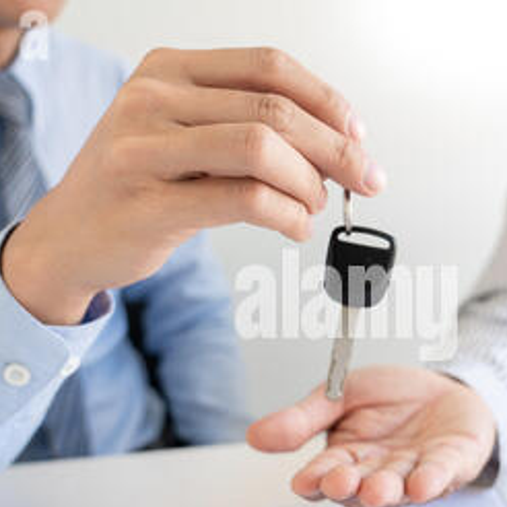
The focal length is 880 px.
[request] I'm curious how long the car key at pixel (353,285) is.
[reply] The span of the car key at pixel (353,285) along its longest direction is 9.7 cm.
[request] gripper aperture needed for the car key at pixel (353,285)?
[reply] From the image, the width of the car key at pixel (353,285) is estimated at 2.9 cm.
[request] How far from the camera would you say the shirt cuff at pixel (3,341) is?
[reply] The camera sees the shirt cuff at pixel (3,341) at a depth of 43.5 cm.
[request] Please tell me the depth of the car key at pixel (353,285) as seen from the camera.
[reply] Along the camera's viewing axis, the car key at pixel (353,285) is 41.9 cm out.
